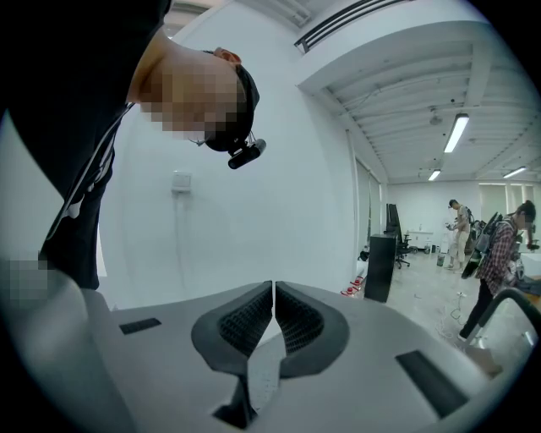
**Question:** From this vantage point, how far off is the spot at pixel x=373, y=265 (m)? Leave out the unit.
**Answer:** 1.658

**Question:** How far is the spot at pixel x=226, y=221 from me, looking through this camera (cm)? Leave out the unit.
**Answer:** 60.0

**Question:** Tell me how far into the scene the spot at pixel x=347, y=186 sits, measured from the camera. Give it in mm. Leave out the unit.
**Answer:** 1483

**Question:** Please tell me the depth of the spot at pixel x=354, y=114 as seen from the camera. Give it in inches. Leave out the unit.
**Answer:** 55.8

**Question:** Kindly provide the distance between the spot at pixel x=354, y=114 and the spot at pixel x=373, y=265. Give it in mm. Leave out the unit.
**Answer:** 2364

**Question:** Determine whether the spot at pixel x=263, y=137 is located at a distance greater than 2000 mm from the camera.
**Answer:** no

